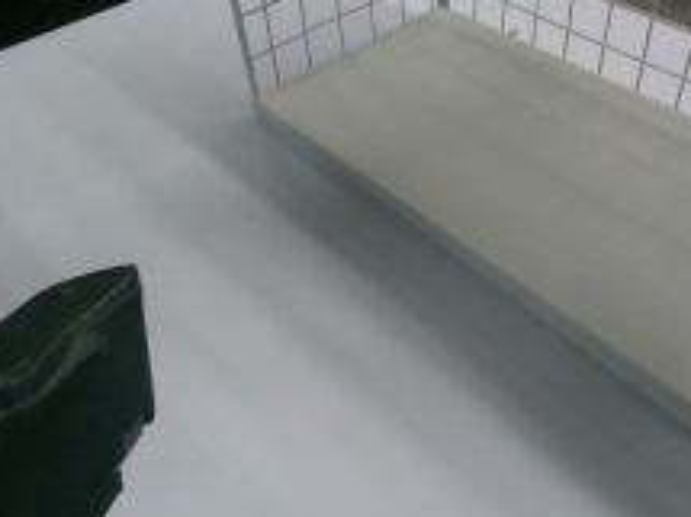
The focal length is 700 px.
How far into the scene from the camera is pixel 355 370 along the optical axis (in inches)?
11.31

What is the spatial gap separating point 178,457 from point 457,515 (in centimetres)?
10.7

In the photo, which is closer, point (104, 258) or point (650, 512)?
point (650, 512)

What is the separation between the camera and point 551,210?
12.44 inches

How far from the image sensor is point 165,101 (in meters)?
0.444

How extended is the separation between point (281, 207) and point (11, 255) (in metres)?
0.134

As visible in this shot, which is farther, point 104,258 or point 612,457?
point 104,258

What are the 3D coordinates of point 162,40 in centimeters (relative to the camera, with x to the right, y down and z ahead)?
(-12.7, -15.3, 49.9)

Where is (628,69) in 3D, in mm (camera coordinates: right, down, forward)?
(174, -116, 413)

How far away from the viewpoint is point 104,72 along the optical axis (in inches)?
18.77

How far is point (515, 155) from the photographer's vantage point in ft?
1.133

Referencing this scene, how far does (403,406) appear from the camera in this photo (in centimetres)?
27.3

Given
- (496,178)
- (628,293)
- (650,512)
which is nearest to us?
(650,512)

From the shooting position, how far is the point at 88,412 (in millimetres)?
73

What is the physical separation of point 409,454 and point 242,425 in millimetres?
67

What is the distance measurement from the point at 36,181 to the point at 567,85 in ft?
0.983

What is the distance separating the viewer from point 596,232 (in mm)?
303

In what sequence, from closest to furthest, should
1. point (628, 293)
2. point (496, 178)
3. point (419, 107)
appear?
point (628, 293) → point (496, 178) → point (419, 107)

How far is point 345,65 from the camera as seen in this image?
0.423 metres

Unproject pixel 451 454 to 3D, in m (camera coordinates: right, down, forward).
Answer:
(0.040, 0.072, 0.256)

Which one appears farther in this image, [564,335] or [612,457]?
[564,335]

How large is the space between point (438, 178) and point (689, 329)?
0.446 feet

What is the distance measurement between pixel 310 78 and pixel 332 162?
78 mm
